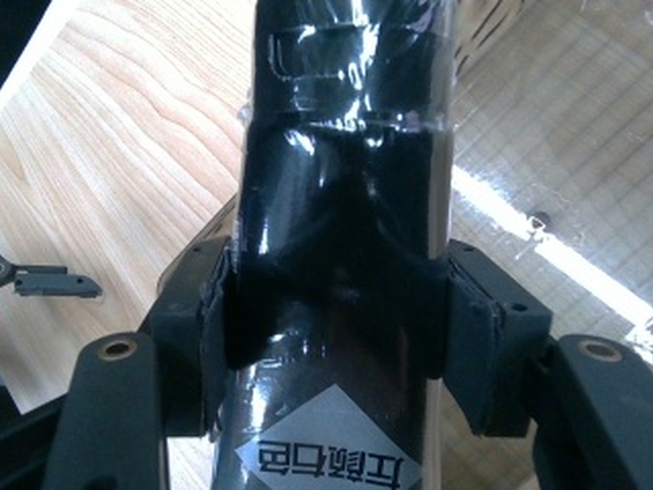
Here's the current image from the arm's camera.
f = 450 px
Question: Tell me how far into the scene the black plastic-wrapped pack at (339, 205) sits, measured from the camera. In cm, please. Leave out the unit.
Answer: 7.6

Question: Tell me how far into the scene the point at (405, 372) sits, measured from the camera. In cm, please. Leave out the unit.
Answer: 7.8

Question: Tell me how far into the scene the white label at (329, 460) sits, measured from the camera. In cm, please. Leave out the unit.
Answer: 7.4

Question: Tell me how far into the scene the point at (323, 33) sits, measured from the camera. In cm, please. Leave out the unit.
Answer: 7.5

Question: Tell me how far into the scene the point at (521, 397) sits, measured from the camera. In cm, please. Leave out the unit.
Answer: 7.6

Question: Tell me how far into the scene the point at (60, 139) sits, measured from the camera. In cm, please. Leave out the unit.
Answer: 29.5

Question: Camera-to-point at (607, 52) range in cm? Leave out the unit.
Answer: 20.3

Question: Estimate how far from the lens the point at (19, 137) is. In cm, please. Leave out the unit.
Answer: 30.8

